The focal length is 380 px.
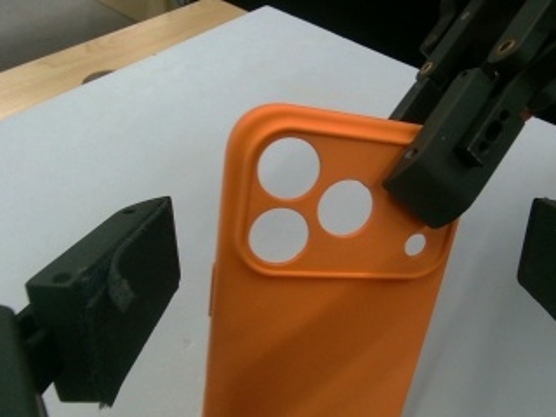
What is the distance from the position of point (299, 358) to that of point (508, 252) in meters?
0.242

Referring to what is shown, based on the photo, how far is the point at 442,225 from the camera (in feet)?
0.285

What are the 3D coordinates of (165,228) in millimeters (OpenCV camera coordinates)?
(-31, 6, 107)

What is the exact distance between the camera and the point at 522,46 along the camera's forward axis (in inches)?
2.90

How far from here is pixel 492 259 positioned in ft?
0.872

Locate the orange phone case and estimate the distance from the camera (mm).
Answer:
[324,330], 95 mm

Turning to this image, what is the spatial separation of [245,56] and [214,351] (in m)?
0.394

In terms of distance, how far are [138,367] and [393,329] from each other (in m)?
0.160

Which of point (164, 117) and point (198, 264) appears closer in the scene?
point (198, 264)

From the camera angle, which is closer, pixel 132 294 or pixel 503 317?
pixel 132 294

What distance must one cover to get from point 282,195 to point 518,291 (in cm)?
18.4

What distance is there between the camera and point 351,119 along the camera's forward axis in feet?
0.321

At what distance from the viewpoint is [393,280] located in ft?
0.310

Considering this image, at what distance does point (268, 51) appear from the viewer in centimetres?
44.0

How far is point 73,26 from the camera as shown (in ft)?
5.910

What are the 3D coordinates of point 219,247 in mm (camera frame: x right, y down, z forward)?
(-13, 9, 87)

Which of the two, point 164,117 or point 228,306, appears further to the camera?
point 164,117

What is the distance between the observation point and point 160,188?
29.1cm
